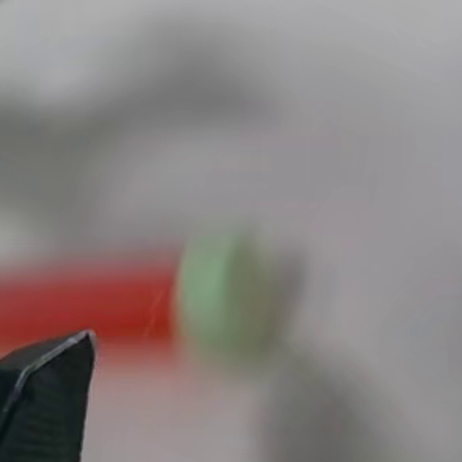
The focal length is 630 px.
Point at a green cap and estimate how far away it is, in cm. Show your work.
Position in the image: (225, 304)
Endpoints: (224, 236), (224, 359)
Apparent size = 359 − 236 = 123 px
Actual size ≈ 3.0 cm
Depth = focal length × actual size / apparent size = 630 × 3.0 / 123 = 15.4 cm
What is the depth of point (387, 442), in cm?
12.9
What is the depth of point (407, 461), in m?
0.124
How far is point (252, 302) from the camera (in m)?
0.153
